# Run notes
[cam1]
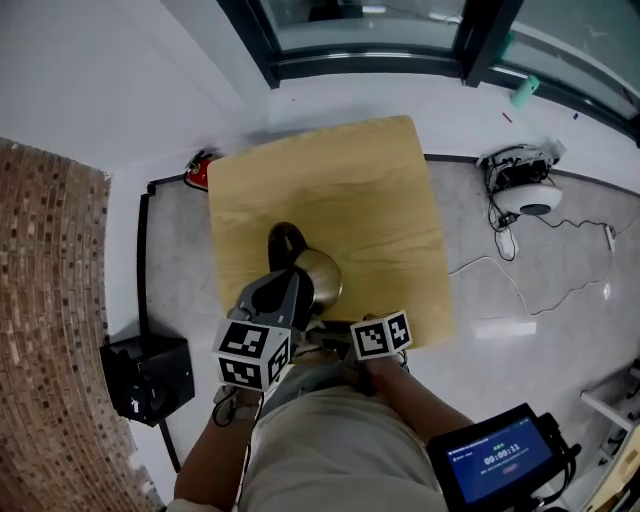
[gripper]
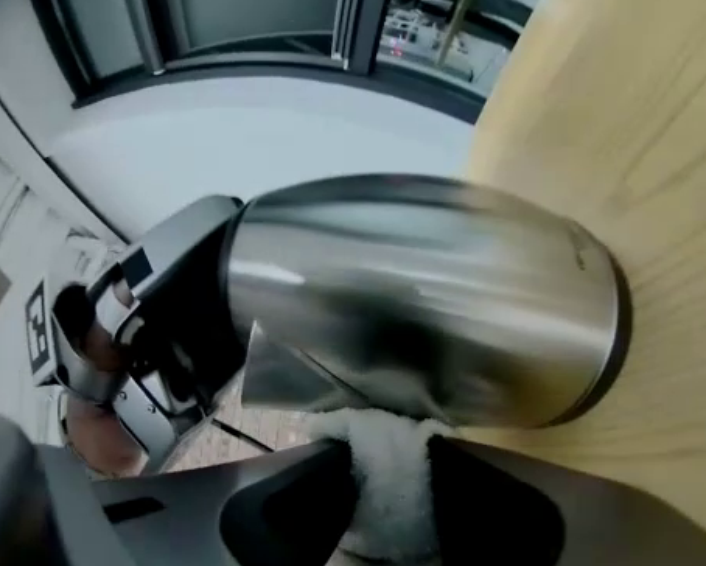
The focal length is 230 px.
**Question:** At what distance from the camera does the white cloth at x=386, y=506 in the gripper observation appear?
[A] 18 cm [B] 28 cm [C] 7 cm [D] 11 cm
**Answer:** C

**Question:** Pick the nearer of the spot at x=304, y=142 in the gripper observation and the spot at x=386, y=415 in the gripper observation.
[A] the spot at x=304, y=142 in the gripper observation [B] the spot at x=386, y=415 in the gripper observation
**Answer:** B

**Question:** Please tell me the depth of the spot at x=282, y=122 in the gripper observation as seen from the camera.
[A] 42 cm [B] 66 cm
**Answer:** B

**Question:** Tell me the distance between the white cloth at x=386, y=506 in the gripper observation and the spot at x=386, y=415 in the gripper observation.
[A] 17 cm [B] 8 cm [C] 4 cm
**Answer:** C

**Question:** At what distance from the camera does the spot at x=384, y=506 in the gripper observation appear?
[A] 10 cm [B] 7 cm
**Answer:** B

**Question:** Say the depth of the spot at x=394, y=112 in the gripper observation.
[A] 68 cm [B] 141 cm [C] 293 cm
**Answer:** A

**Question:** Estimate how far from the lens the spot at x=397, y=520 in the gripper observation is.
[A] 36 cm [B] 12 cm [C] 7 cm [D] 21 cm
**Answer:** C

